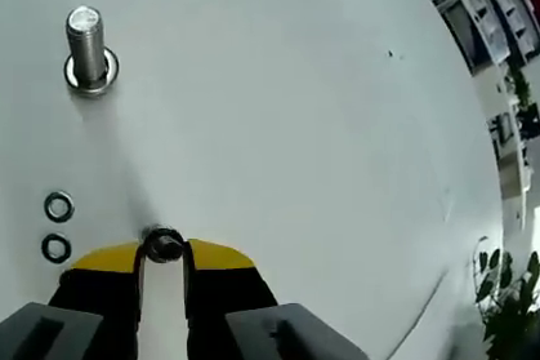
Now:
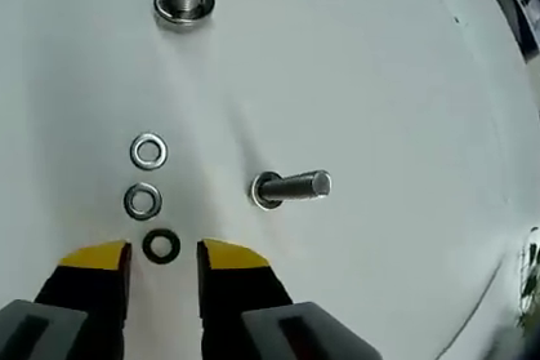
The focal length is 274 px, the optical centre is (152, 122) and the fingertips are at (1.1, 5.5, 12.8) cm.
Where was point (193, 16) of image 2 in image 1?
[98, 85]
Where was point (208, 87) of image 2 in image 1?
[110, 150]
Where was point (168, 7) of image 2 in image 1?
[75, 76]
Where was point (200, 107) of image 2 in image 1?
[102, 168]
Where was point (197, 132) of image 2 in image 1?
[100, 190]
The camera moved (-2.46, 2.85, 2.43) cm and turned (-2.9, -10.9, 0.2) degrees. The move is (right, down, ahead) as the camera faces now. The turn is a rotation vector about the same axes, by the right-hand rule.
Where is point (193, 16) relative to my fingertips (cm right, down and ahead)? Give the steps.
In image 1: (98, 85)
Lens distortion: too large to triangulate
Depth ≈ 14.6 cm
Right of the camera ≈ 2.4 cm
Down from the camera ≈ -6.0 cm
From the fingertips = (right, down, depth) - fingertips = (2.4, -6.0, 14.6) - (1.1, 5.5, 12.8) = (1.3, -11.5, 1.8) cm
Between the fingers? no
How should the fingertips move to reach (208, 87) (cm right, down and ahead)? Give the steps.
In image 1: (110, 150)
Lens distortion: small
Without the rotation = (110, 150) rotated by (2.9, 10.9, -0.2) degrees = (163, 136)
Shift in y = 136 - 87 = 49 px
Pixels from centre = 136 - 122 = 14 px
Depth = (focal length × move down - pixels from centre × move ahead) / shift = (274 × 2.85 - 14 × 2.43) / 49 = (780.9 - 34.02) / 49 = 746.88 / 49 = 15.2 cm
Right of the camera = (x - centre x) × depth / focal length = (208 - 152) × 15.2 / 274 = 3.1 cm
Down from the camera = (y - centre y) × depth / focal length = (87 - 122) × 15.2 / 274 = -1.9 cm
From the fingertips = (right, down, depth) - fingertips = (3.1, -1.9, 15.2) - (1.1, 5.5, 12.8) = (2.0, -7.4, 2.4) cm
Between the fingers? no
